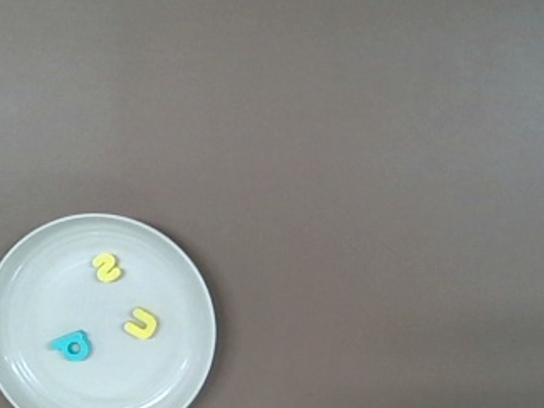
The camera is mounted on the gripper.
How far is the spot at (363,345) from me, looking through this camera, in meters? Number only.
0.564
At what distance from the camera does the spot at (376,91) appear, in meters? Number only.
0.560
So is the spot at (470,106) further from the camera than 0.36 m, would you say?
yep
How far is the beige plate seen at (31,355) to the spot at (361,261), in meters? Number only.
0.298
What distance is the beige plate seen at (31,355) from the camera at, in meters? Number only.
0.542
What's the depth of the spot at (79,126) in this frame, in meters? Number only.
0.547
The spot at (229,69) is how far from the camera, in meters? Number only.
0.553
